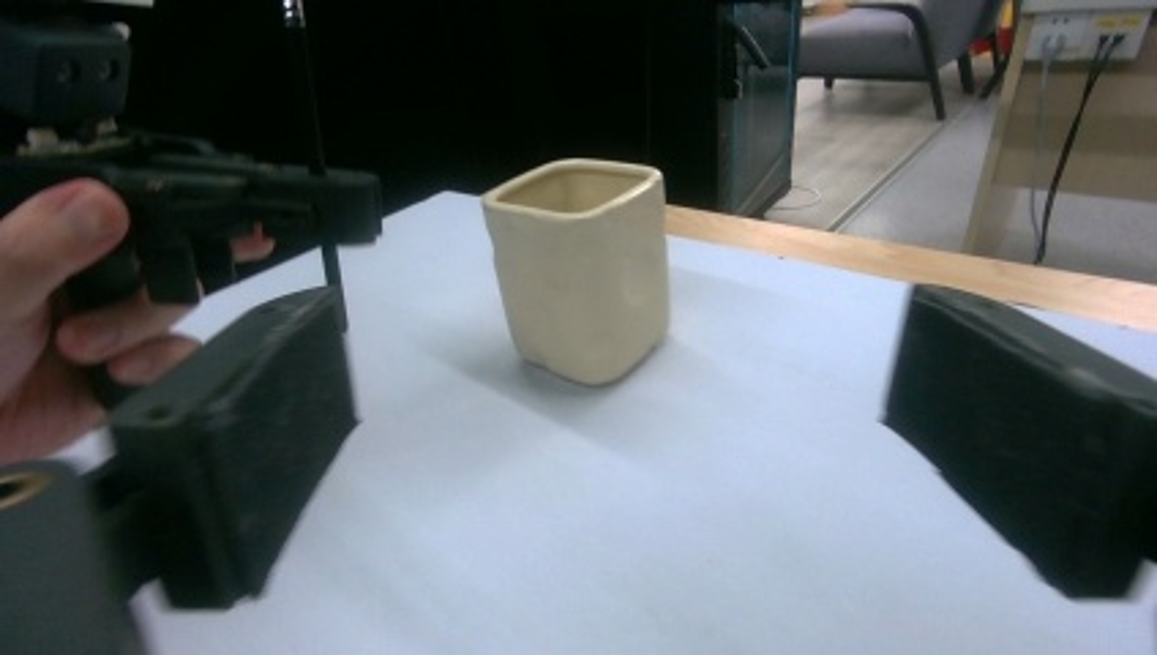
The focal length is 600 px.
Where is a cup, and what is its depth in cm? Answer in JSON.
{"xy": [612, 206], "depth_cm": 29.0}
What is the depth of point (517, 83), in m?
1.233
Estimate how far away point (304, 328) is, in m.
0.080
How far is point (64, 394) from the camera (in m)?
0.231
